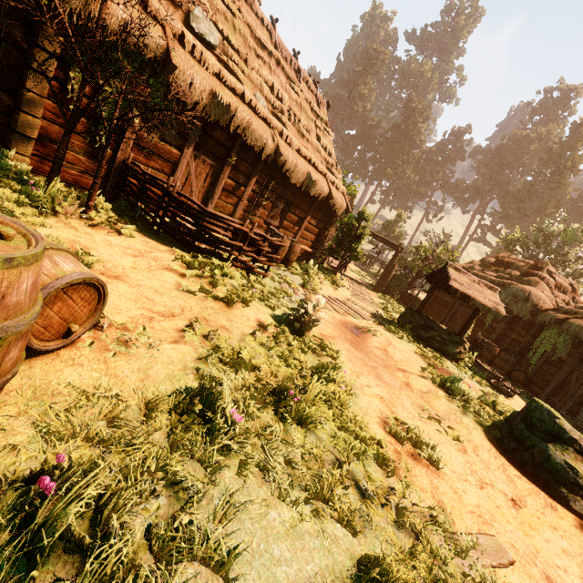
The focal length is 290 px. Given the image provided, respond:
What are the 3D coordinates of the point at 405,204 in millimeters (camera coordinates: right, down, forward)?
(22747, -17309, 58000)

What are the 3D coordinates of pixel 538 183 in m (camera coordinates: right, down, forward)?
(42.82, -18.69, 50.47)

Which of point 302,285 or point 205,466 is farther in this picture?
point 302,285

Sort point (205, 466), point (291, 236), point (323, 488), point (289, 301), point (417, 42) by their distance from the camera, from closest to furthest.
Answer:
1. point (205, 466)
2. point (323, 488)
3. point (289, 301)
4. point (291, 236)
5. point (417, 42)

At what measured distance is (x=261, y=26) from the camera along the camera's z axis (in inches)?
431

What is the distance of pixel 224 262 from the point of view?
234 inches

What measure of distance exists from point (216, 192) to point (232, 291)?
5.29 m

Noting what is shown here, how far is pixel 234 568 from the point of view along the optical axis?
144 centimetres

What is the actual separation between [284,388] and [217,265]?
320cm

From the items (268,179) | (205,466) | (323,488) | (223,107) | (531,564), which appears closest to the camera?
(205,466)

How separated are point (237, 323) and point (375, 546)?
2.94 m

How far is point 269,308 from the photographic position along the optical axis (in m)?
5.91

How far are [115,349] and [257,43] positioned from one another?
12.1m

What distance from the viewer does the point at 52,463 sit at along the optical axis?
151 centimetres

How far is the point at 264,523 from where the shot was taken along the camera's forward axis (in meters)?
1.75

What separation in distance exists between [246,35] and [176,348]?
10820 millimetres

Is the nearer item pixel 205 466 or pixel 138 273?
pixel 205 466

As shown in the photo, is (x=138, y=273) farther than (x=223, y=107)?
No

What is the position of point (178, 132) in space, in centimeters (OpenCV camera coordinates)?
(-293, -411, 754)

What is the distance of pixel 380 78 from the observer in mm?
70375

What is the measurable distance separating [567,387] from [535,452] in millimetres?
10059

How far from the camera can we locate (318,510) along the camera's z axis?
2.04m

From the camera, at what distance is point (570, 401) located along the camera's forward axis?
1087cm
